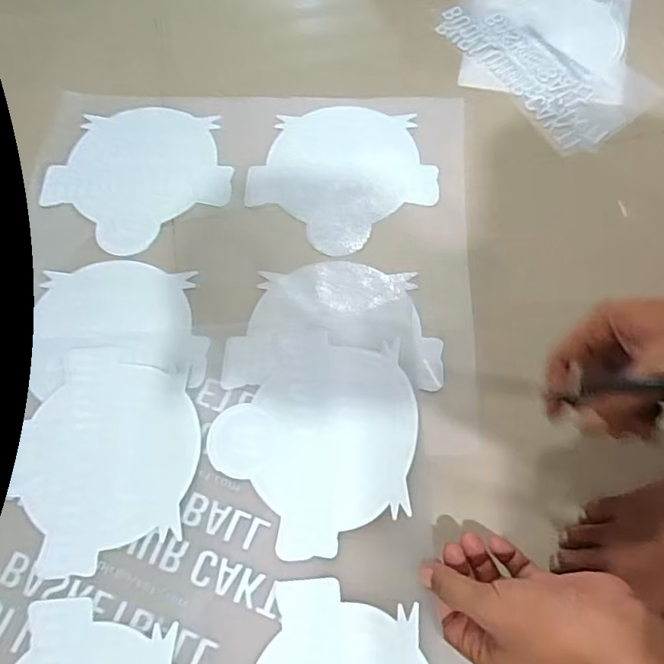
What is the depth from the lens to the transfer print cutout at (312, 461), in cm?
50.0
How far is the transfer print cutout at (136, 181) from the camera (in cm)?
62.7
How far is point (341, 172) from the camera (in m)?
0.62
